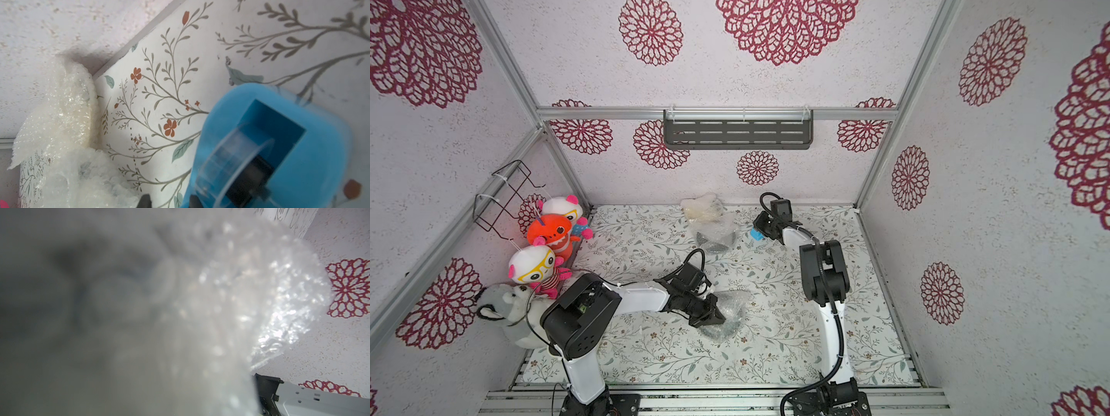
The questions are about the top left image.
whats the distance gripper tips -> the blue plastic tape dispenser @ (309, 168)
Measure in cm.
~6.5 cm
